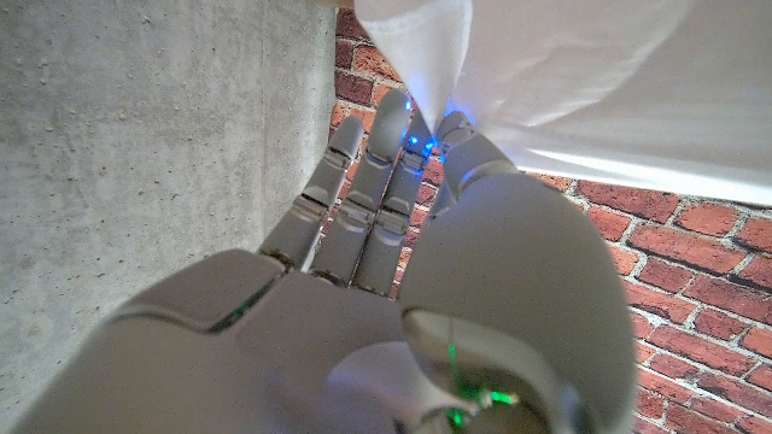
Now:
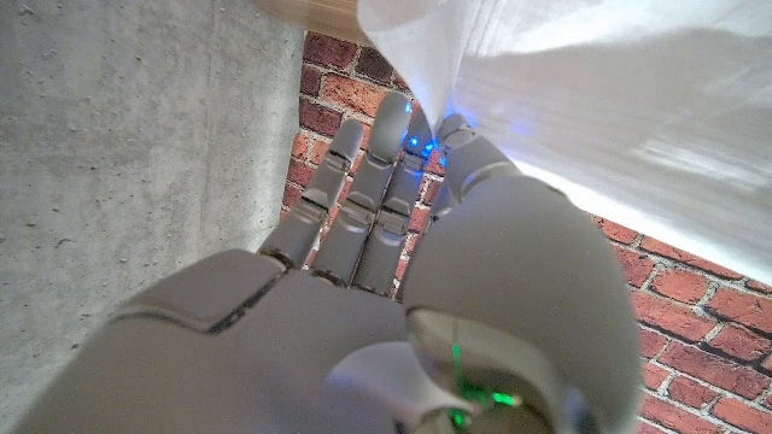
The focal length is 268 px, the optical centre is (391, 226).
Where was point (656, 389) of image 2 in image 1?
[682, 323]
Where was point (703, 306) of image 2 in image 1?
[732, 238]
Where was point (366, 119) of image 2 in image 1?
[394, 84]
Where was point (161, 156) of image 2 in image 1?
[232, 129]
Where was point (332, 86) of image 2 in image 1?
[363, 57]
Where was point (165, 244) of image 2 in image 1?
[238, 202]
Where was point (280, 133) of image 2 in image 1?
[319, 106]
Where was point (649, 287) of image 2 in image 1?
[674, 222]
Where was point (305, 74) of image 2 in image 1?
[339, 48]
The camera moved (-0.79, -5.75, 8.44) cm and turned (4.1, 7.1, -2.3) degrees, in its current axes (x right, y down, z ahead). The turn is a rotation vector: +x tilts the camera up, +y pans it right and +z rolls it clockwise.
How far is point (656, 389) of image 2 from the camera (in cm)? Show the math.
Same point in image 1: (682, 323)
Lens distortion: small, but non-square pixels can throw off triangulation
Estimated depth ≈ 60.2 cm
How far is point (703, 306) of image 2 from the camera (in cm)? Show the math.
Same point in image 1: (732, 238)
Lens distortion: small
Without the rotation = (732, 238) rotated by (-4.1, -7.1, 2.3) degrees = (657, 266)
Disparity in x = 657 − 703 = -46 px
Pixels from centre = 657 − 391 = 266 px
Depth = (focal length × move right − pixels from centre × move ahead) ÷ disparity = (268 × (-0.79) − 266 × 8.44) ÷ (-46) = (-211.72 − 2245.04) ÷ (-46) = -2456.76 ÷ (-46) = 53.4 cm
